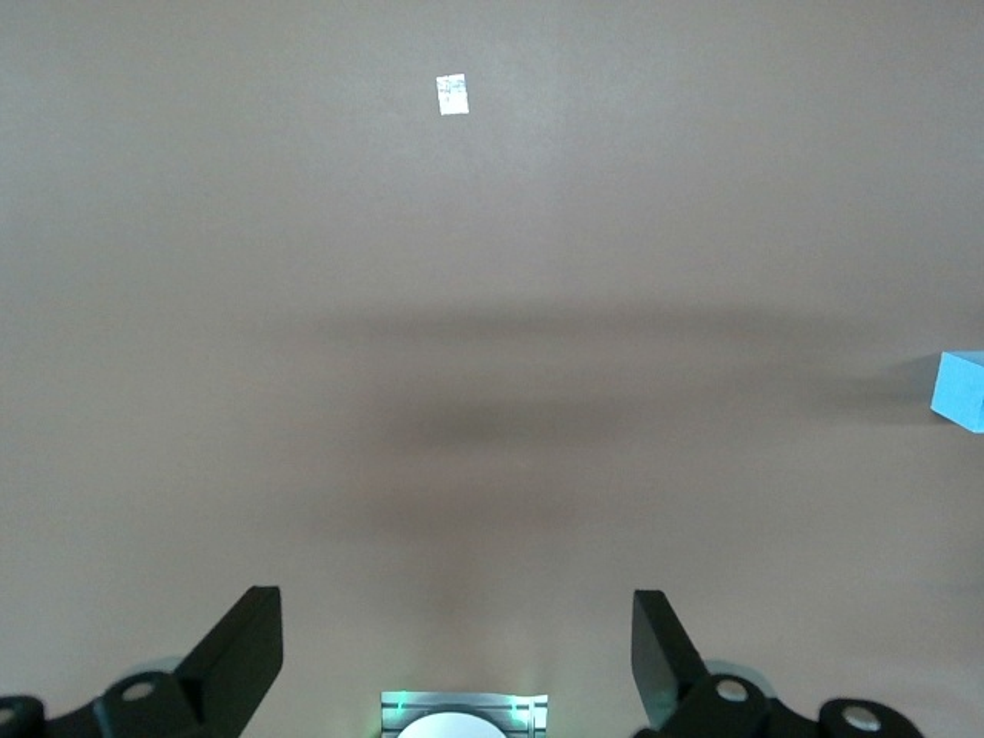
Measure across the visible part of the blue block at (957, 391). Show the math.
True size ≈ 6.6 cm
Opposite edges: (957, 352), (957, 423)
Size in pixels = 423 − 352 = 71 px
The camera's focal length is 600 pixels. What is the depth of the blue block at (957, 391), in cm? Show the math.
Distance = focal length × true size ÷ size in pixels = 600 × 6.6 ÷ 71 = 55.8 cm
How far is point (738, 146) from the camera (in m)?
0.51
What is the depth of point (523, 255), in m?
0.54
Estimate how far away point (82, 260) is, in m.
0.54
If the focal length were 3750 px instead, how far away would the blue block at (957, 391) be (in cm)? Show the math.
Distance = focal length × true size ÷ size in pixels = 3750 × 6.6 ÷ 71 = 348.6 cm
